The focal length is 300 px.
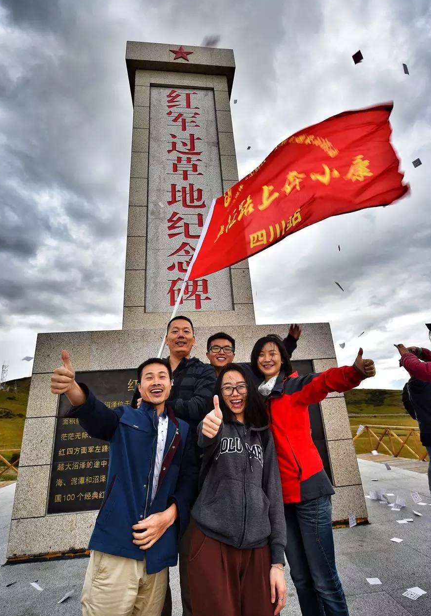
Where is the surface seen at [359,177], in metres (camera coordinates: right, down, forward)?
(1.44, -1.31, 3.08)

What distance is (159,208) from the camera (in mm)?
6740

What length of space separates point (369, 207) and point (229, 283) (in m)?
3.73

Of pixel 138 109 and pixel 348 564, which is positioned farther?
pixel 138 109

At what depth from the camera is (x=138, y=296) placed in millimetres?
6010

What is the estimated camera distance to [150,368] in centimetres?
207

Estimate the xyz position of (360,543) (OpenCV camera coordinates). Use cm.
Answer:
(180, 291, 378)

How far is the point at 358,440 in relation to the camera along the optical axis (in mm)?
11788

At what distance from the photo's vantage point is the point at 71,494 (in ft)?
13.5

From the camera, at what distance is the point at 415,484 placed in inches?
240

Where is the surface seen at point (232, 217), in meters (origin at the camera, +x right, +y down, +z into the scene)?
(0.19, -1.05, 3.55)

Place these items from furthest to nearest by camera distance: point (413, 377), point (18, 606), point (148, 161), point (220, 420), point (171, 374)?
point (148, 161), point (413, 377), point (18, 606), point (171, 374), point (220, 420)

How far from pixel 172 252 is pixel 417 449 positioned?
30.9ft

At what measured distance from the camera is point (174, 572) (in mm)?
3483

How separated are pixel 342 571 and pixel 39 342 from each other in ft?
16.2

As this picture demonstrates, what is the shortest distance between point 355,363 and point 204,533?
1400 mm

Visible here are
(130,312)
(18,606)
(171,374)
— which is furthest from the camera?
(130,312)

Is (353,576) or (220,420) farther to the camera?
(353,576)

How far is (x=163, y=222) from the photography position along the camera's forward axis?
6623 millimetres

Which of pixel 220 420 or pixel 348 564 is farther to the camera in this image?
pixel 348 564

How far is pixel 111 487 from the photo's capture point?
69.2 inches

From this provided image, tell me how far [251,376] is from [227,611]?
4.16ft

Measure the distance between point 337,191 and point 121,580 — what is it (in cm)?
347
